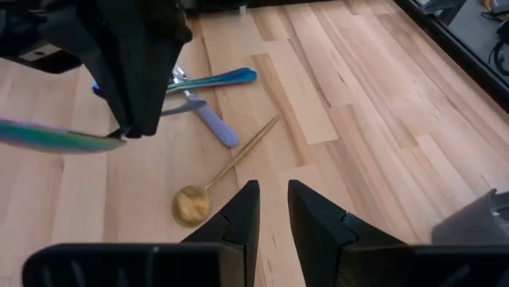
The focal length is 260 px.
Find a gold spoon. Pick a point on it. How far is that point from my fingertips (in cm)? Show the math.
Where the fingertips would meet: pixel (278, 188), depth ≈ 10.9 cm
Gold spoon: pixel (192, 200), depth ≈ 25.6 cm
Forward = object depth - fingertip depth = 25.6 - 10.9 = 14.7 cm
Right of the fingertips ≈ -7.1 cm
Down from the fingertips ≈ 3.7 cm
Total distance = √(forward² + right² + down²) = √(14.7² + (-7.1)² + 3.7²) = 16.7 cm
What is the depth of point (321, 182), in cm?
28.4
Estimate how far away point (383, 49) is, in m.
0.42
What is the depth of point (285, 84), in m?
0.37
